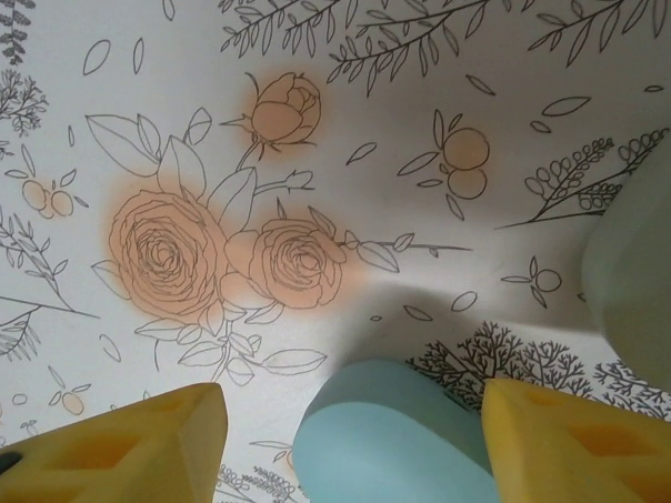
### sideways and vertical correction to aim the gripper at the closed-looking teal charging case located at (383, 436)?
right 0.6 cm, then down 0.8 cm

